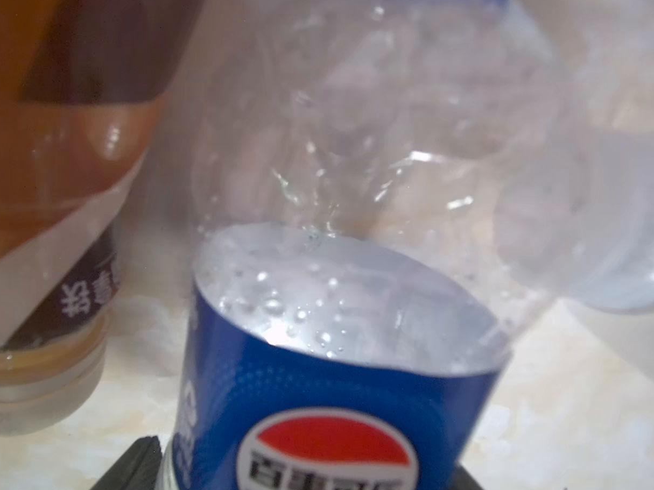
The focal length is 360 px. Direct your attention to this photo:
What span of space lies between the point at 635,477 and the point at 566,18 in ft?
0.595

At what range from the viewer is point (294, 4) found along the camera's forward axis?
3.01 inches

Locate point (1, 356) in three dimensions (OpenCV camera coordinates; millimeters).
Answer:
(-58, 19, 57)

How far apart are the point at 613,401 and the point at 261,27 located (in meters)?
0.171

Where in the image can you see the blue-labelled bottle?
[323, 420]

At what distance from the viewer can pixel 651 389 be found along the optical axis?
0.150 metres

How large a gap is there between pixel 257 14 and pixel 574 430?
17.3cm

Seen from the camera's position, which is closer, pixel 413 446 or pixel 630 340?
pixel 413 446

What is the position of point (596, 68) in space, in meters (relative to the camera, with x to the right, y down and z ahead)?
(0.064, -0.040, 0.097)

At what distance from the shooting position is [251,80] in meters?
0.080

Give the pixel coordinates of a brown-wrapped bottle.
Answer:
[27,169]

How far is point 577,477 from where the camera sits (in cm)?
16.4

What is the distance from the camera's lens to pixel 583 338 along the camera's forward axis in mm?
133

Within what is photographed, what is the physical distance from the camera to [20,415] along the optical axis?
2.57 inches

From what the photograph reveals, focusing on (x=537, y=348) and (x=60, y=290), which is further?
(x=537, y=348)

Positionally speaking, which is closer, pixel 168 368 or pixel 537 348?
pixel 168 368

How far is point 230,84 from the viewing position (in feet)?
0.260

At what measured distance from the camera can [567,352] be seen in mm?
134

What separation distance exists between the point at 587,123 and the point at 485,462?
0.119 meters
